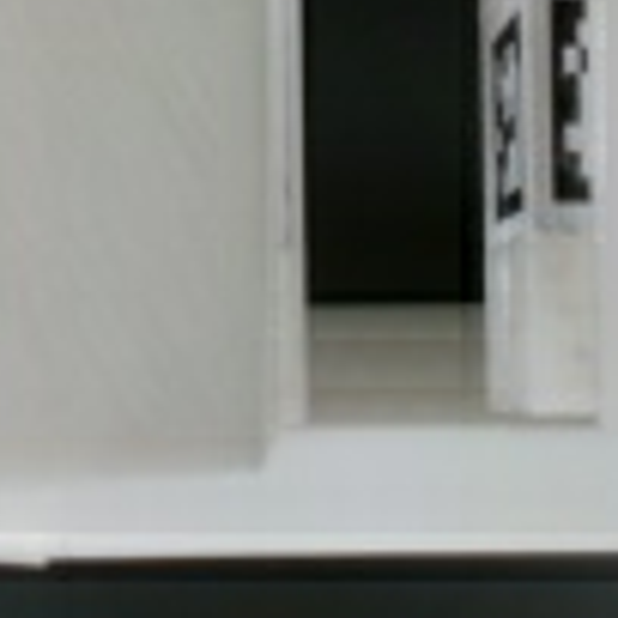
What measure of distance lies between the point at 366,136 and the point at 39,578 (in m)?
0.115

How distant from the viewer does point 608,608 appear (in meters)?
0.265

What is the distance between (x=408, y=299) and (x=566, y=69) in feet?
0.267

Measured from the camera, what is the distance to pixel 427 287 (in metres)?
0.236

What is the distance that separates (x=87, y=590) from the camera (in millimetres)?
265

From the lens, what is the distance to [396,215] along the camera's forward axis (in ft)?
0.758

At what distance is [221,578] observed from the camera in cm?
26.3

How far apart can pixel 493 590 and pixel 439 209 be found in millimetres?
69

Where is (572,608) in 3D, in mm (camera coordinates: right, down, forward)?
(73, 46, 265)

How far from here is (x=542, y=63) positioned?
16.2 centimetres

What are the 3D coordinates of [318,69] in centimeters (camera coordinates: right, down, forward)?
(0.2, -3.1, 22.1)

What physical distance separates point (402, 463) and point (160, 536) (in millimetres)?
57

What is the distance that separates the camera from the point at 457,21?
21.7 centimetres

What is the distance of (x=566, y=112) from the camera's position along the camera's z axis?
0.162 metres

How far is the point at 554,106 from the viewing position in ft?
0.533

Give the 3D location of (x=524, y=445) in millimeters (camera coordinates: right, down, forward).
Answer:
(48, 17, 213)

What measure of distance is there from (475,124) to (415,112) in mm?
14
